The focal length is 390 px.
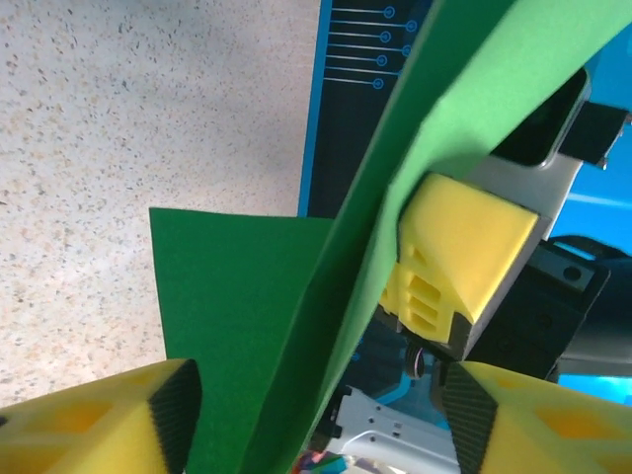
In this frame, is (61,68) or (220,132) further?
(220,132)

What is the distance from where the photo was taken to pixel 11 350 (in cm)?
20.5

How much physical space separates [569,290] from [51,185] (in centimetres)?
25.7

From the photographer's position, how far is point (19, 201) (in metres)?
0.194

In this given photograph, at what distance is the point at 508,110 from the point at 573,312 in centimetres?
8.3

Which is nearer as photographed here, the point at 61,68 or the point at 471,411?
the point at 471,411

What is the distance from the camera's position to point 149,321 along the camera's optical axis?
1.045ft

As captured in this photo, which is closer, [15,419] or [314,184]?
[15,419]

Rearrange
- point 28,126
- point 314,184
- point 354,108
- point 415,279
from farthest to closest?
point 314,184 → point 354,108 → point 28,126 → point 415,279

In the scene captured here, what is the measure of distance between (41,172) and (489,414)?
23.2 centimetres

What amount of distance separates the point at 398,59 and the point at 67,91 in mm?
543

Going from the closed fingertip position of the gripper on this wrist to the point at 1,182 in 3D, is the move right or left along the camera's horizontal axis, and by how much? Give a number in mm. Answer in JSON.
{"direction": "left", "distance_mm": 154}

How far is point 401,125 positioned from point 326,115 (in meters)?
0.625

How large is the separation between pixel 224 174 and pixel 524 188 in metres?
0.297

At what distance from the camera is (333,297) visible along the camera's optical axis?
3.36 inches

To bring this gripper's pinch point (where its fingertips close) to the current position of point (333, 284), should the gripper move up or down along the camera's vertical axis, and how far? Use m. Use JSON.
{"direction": "up", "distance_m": 0.024}

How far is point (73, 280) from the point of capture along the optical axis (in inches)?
9.30

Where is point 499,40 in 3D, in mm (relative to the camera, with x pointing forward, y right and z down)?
(83, 40, -43)

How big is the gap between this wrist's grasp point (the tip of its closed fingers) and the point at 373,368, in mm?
644

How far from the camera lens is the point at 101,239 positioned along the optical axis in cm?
25.1

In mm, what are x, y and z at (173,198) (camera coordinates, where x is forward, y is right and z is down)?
(317, -118, -31)

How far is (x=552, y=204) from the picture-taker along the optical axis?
160 mm

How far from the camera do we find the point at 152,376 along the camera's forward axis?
79 mm

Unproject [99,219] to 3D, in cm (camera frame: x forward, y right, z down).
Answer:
(24.6, -14.0, -1.1)

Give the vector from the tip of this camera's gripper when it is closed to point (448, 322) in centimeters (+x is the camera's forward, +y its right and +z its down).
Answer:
(1.9, 3.8, -0.9)

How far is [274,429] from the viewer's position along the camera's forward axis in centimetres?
8.6

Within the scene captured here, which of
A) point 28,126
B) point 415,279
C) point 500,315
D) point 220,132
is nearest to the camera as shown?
point 415,279
